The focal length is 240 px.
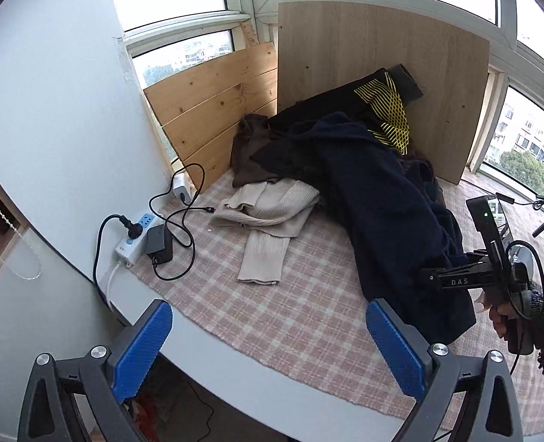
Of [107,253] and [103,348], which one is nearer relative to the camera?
[103,348]

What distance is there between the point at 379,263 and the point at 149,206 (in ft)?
1.474

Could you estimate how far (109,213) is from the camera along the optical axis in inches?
14.51

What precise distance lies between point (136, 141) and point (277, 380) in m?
0.466

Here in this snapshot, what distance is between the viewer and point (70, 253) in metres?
0.307

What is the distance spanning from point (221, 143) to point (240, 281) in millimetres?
326

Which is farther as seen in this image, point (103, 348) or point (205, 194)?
point (205, 194)

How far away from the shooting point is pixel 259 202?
1.358 ft

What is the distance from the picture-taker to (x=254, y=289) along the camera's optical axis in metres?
0.347

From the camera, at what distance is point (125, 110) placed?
0.328m

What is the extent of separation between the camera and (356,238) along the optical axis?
348mm

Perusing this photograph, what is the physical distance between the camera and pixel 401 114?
1.374 feet

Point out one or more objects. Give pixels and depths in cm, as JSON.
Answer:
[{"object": "wooden board", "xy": [380, 61], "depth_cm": 40.8}, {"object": "beige knit", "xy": [269, 217], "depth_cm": 40.1}, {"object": "brown garment", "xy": [248, 152], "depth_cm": 50.0}, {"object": "checked pink cloth", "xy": [303, 316], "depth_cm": 31.1}]

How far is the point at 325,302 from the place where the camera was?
1.057ft

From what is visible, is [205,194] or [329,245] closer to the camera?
[329,245]

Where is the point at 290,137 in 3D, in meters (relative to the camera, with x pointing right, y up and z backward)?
(0.037, 0.170, -0.454)

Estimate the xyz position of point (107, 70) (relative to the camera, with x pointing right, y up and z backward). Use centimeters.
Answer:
(-27.8, 26.0, -26.0)

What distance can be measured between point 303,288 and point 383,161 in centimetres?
24.3
